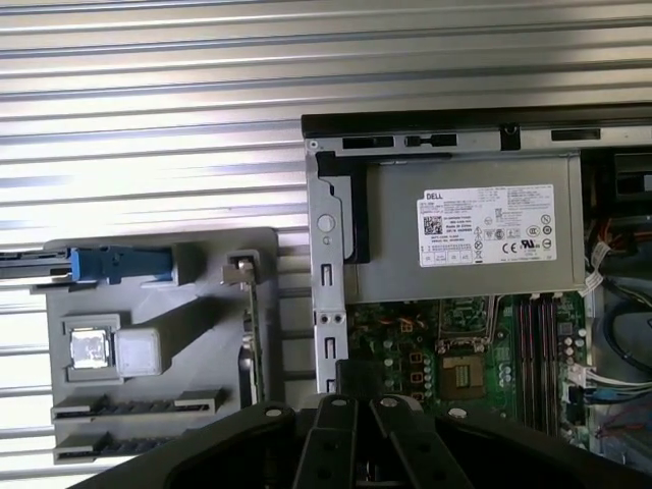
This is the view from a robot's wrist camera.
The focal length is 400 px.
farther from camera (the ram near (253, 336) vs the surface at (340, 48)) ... the surface at (340, 48)
